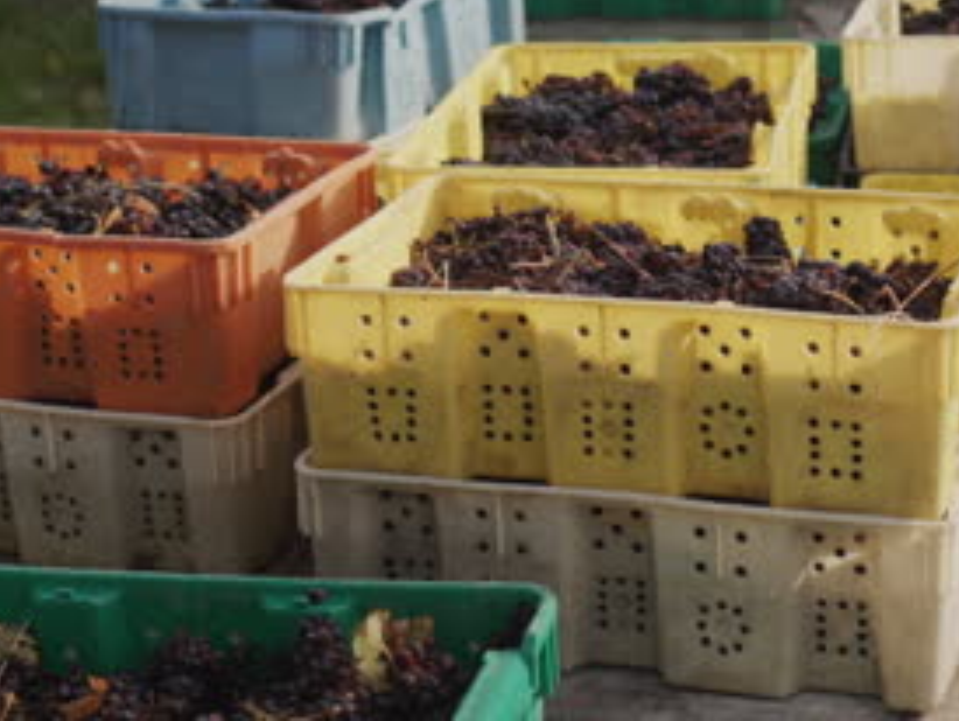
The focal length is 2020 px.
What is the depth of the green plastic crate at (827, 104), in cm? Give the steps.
Endpoints: (827, 41), (829, 186)
Actual size ≈ 34.3 cm
Size in pixels = √((829 - 827)² + (186 - 41)²) = 145 px
Distance = focal length · actual size / size in pixels = 2020 · 34.3 / 145 = 477.8 cm
